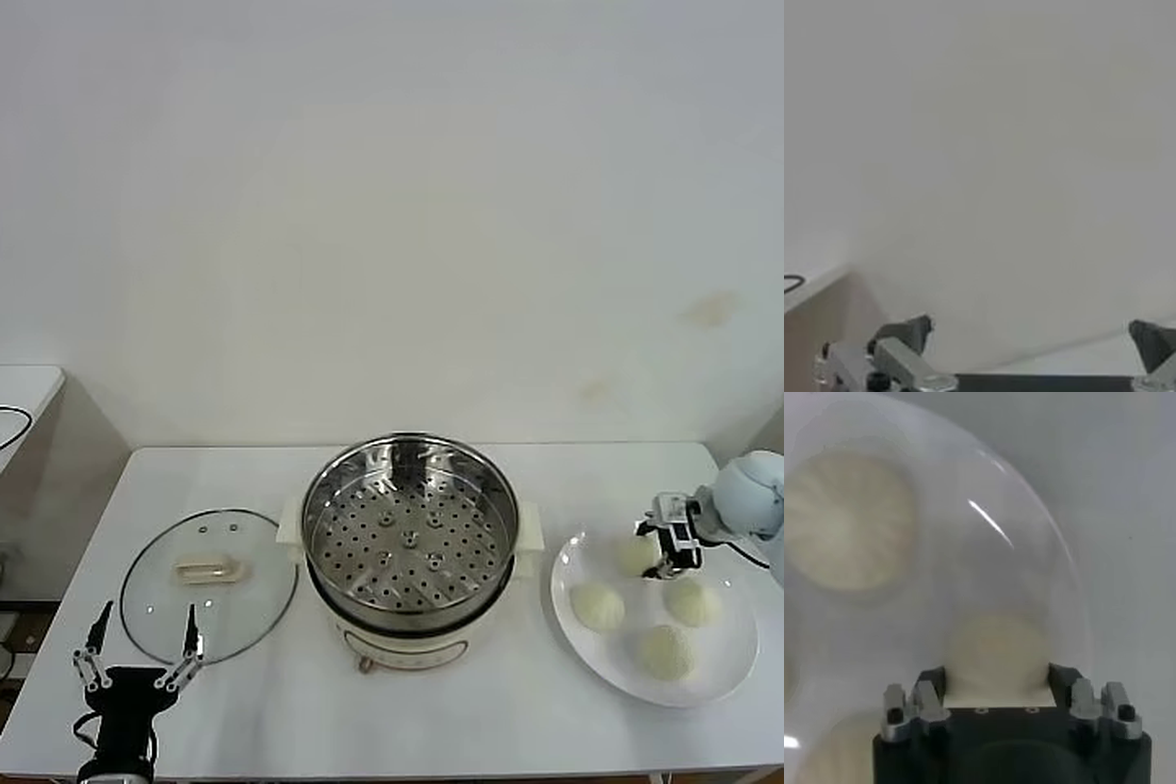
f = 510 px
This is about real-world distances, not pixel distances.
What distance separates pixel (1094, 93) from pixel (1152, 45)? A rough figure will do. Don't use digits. nine centimetres
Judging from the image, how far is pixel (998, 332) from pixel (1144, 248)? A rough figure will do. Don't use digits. twenty-three centimetres
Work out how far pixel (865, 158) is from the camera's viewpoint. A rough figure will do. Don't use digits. seventy-two centimetres
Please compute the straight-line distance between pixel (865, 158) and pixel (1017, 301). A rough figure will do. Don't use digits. twenty-nine centimetres
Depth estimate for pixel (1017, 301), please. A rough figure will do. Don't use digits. seventy centimetres
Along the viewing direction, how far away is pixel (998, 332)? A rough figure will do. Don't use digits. seventy-one centimetres
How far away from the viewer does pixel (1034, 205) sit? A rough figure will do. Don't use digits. sixty-eight centimetres
